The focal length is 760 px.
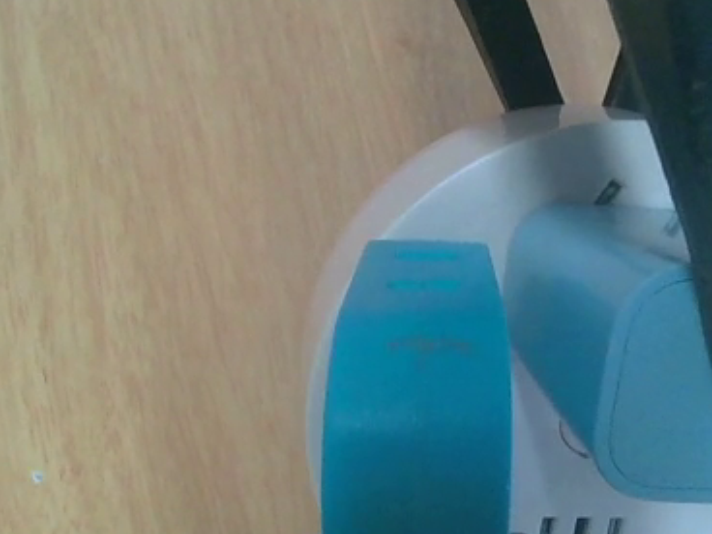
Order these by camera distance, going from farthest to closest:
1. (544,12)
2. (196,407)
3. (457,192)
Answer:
(544,12) → (196,407) → (457,192)

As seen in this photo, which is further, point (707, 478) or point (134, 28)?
point (134, 28)

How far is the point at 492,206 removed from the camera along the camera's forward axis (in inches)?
4.40

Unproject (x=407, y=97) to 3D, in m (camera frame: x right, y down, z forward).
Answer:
(0.022, -0.071, 0.324)

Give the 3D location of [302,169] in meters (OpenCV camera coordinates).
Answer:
(-0.019, -0.036, 0.287)

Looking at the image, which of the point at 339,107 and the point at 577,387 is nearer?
the point at 577,387

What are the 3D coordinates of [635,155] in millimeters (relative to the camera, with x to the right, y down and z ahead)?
(42, -17, 113)

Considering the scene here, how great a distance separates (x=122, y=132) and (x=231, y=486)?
0.393ft

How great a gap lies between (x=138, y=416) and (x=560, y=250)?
0.170m

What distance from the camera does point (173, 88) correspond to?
271 millimetres

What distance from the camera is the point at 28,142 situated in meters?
0.241

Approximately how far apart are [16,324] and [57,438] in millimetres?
35

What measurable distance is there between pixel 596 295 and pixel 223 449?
0.597ft

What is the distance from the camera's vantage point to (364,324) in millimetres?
74

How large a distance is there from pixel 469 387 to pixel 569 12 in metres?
0.377

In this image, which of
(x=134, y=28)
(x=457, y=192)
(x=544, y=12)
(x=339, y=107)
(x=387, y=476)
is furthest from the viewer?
(x=544, y=12)

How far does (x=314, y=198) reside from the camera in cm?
28.6

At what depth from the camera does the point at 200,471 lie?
9.26 inches

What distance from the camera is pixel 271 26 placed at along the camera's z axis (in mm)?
300

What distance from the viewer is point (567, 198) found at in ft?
0.369

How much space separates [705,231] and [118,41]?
0.239 m

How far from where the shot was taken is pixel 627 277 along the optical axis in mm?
77

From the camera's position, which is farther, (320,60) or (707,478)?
(320,60)
